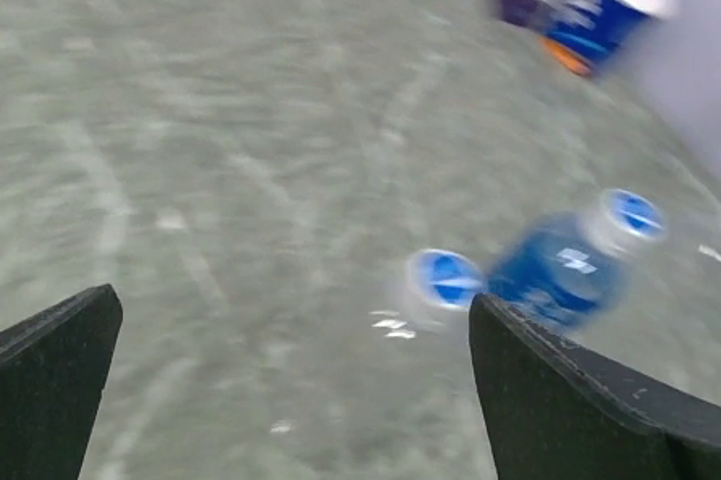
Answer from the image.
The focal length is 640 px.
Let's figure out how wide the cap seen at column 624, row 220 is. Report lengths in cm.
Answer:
4 cm
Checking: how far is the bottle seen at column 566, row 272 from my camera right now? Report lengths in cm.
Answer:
35 cm
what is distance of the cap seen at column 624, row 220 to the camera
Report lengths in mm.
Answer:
327 mm
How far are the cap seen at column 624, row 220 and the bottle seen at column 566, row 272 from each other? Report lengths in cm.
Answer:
4 cm
